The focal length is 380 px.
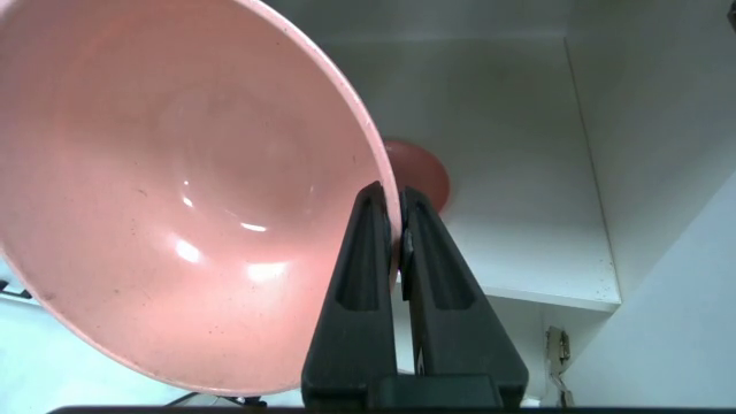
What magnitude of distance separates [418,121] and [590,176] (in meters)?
0.216

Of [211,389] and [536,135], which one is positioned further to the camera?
[536,135]

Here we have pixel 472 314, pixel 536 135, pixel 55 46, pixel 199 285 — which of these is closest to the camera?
pixel 472 314

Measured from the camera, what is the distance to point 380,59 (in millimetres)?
610

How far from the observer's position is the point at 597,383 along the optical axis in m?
0.356

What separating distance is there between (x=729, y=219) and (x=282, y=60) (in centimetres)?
24.0

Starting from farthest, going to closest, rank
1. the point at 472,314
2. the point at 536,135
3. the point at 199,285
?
the point at 536,135 > the point at 199,285 > the point at 472,314

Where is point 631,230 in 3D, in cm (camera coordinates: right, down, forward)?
(22.0, 1.8, 30.7)

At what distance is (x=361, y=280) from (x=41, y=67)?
0.132 meters

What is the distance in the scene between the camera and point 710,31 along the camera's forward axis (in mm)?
223

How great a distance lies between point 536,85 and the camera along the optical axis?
511mm

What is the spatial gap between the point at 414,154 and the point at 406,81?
0.191m

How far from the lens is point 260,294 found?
0.164 metres

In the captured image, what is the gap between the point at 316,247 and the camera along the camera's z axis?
0.524ft

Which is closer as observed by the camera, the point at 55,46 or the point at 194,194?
the point at 55,46

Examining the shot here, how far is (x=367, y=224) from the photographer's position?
0.102 metres

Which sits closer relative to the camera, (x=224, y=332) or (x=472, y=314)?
(x=472, y=314)

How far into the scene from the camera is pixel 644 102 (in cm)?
30.0

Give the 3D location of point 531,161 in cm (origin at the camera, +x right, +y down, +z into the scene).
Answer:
(19.0, -5.3, 42.7)

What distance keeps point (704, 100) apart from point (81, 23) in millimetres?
315

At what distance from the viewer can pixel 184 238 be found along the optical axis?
170 mm

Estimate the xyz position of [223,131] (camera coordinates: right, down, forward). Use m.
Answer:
(-0.059, -0.032, 0.157)

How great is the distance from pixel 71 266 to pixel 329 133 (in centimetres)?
11.0
